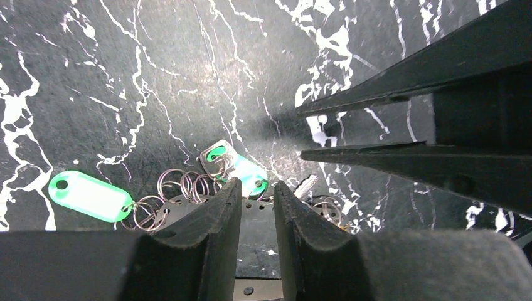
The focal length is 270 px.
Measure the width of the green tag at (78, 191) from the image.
about 2.2cm
